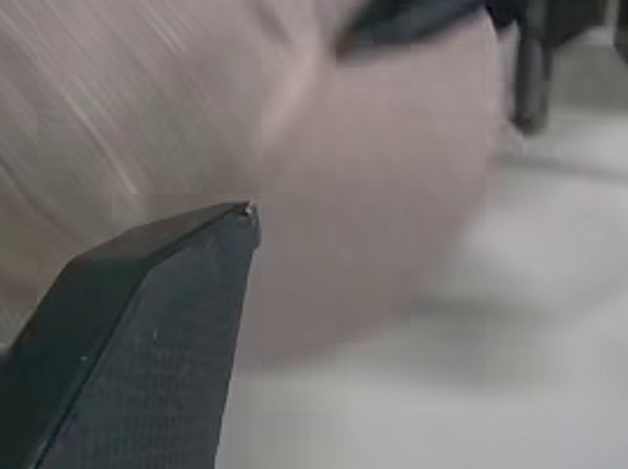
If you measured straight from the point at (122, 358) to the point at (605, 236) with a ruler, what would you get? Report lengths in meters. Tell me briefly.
The Euclidean distance from the point at (122, 358) to the point at (605, 236) measures 0.348 meters.

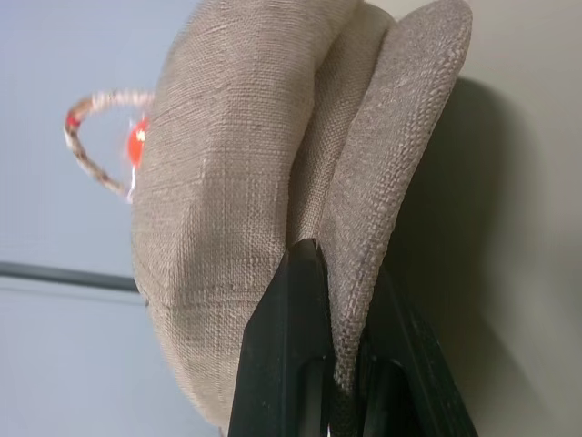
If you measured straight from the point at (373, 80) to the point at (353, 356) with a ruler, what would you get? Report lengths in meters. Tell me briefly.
The Euclidean distance from the point at (373, 80) to the point at (353, 356) measures 0.083 meters.

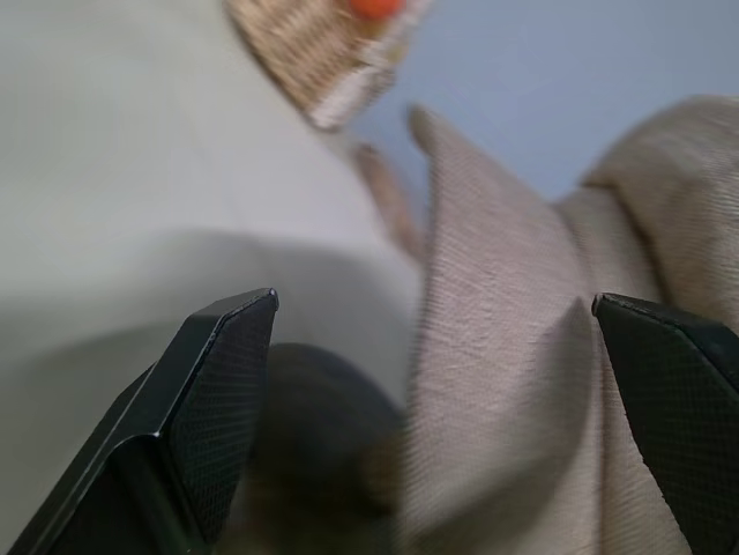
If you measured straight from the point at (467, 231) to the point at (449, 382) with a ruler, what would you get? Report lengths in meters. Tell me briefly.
The Euclidean distance from the point at (467, 231) to the point at (449, 382) measures 0.031 meters.

